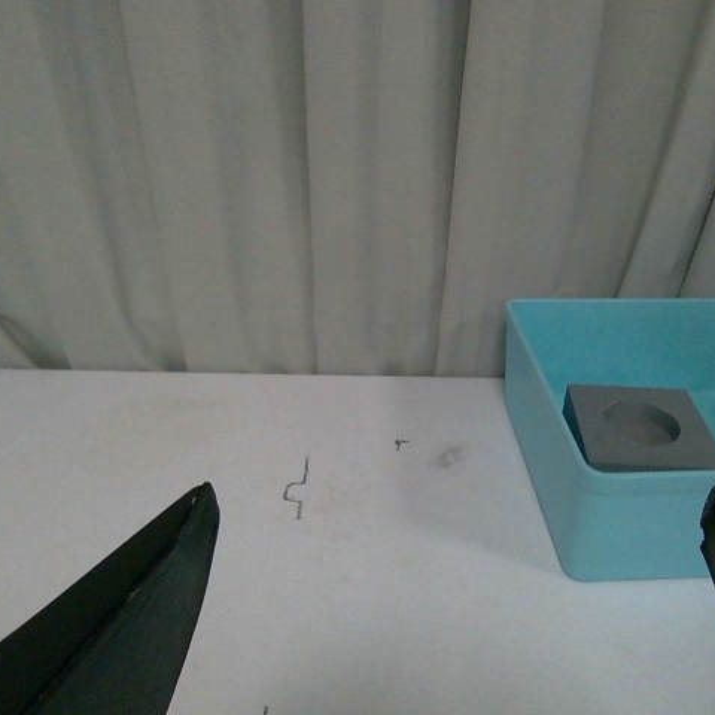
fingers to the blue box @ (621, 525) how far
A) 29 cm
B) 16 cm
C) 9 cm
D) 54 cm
A
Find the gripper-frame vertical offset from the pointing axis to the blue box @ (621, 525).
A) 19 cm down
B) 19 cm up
A
